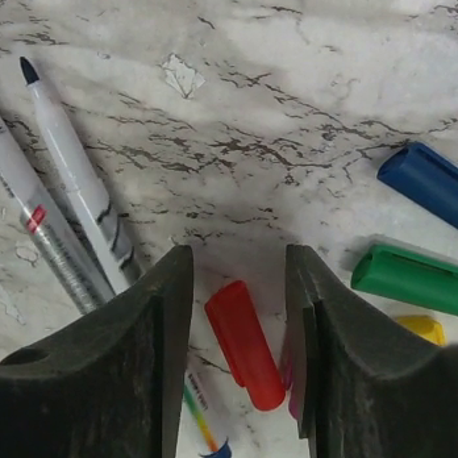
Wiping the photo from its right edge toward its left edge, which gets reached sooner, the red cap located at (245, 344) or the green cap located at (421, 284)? the green cap
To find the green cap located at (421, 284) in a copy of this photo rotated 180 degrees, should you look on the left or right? left
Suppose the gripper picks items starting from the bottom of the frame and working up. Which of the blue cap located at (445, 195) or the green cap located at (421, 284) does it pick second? the blue cap
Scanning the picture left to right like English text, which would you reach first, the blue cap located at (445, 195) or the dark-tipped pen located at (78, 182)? the dark-tipped pen
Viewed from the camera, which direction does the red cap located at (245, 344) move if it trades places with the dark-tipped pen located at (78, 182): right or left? left
